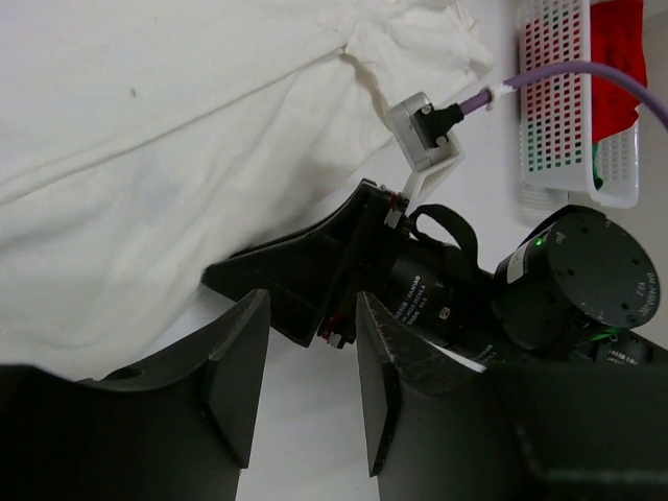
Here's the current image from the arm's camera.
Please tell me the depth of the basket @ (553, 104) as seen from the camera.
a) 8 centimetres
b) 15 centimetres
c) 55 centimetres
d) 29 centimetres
c
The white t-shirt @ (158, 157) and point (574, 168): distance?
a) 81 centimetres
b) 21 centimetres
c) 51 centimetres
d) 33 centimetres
c
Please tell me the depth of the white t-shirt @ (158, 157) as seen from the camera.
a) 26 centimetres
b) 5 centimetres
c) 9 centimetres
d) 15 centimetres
a
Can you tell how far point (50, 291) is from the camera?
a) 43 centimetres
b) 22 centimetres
b
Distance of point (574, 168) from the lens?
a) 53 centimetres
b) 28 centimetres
a
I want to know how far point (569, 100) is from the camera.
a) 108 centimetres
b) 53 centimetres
b
